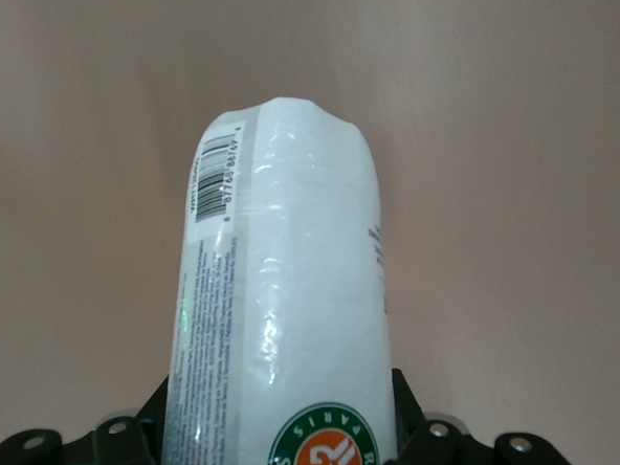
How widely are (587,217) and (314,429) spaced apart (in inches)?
8.63

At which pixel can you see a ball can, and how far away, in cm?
(284, 313), 11.0 cm

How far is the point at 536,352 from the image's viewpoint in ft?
0.80

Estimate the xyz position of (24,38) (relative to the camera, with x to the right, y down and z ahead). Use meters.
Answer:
(-0.208, -0.142, 0.300)

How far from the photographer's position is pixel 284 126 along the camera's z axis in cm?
13.2

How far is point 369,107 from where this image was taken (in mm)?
258

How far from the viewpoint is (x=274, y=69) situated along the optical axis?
0.27m

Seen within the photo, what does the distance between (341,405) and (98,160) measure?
264 mm

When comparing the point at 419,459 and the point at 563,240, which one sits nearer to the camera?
the point at 419,459

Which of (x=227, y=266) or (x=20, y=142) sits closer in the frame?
(x=227, y=266)

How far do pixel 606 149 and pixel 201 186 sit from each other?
0.767 ft

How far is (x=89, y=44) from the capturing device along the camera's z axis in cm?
29.1

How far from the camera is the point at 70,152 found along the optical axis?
29.7 centimetres

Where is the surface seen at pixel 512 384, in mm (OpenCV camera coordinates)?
(126, 95, 247)

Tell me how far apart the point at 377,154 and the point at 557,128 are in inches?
4.18

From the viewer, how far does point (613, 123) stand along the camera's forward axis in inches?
9.18

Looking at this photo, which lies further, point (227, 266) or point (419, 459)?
point (227, 266)

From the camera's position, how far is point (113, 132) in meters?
0.29
